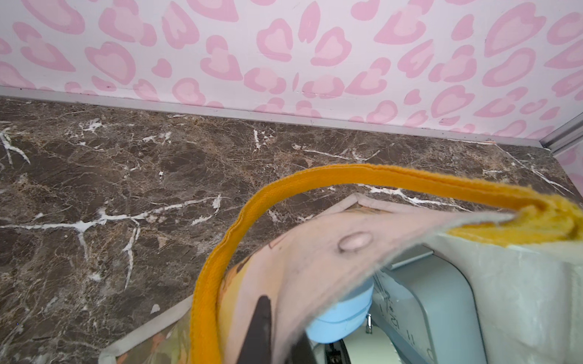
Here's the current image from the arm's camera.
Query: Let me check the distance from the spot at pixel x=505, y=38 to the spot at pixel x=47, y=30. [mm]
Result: 691 mm
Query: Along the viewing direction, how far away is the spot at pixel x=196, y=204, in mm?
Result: 357 mm
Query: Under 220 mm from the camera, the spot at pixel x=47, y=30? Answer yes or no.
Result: no
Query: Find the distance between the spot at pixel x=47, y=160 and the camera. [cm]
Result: 34.2 cm
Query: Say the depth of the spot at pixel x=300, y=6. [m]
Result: 0.334 m
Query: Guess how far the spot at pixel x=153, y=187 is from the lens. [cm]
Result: 35.6 cm
